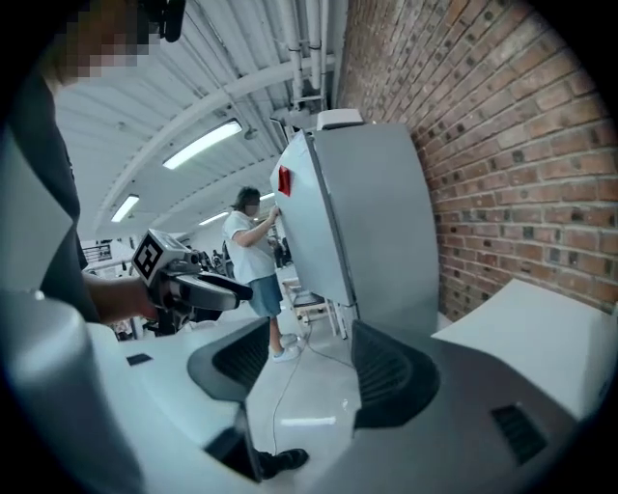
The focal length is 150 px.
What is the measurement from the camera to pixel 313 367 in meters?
1.013

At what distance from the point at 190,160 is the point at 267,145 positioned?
148.8 cm

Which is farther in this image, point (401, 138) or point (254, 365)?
point (401, 138)

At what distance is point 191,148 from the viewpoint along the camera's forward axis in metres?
1.323

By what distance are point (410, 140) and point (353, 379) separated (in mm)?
1524

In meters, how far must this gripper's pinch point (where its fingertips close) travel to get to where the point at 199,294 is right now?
0.151

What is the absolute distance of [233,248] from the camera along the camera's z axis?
104.7cm

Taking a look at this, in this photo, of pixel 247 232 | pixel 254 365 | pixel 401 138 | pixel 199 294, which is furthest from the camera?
pixel 247 232

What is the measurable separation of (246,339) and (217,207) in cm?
461.3

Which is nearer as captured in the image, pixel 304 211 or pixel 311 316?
pixel 304 211

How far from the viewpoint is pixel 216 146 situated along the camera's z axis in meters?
1.931

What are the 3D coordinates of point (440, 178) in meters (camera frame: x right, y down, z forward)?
(0.628, -0.332, 0.529)

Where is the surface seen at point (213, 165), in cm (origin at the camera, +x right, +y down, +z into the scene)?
(-197.3, -165.6, 239.5)

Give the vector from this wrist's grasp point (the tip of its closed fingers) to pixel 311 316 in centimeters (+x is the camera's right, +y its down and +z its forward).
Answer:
(0.7, 85.8, 167.8)

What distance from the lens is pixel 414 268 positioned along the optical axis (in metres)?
0.630

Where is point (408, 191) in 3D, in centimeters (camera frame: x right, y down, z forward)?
(45.6, -26.0, 58.2)

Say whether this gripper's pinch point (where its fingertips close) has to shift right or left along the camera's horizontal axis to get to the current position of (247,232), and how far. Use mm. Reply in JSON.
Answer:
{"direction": "left", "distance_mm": 458}

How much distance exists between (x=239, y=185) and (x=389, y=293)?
4.099 metres

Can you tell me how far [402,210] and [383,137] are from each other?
1.190ft

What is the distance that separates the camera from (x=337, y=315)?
1.245m

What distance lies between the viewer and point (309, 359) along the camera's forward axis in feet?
3.637

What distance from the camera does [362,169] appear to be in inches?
22.54

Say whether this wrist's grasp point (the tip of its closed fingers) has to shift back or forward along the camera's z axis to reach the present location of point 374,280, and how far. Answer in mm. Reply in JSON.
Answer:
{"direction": "forward", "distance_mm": 530}

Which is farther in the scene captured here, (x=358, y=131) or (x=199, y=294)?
(x=358, y=131)

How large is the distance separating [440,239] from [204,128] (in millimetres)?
2892

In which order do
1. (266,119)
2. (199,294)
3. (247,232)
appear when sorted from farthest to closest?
1. (266,119)
2. (247,232)
3. (199,294)

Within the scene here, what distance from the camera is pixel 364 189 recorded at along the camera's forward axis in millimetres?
584
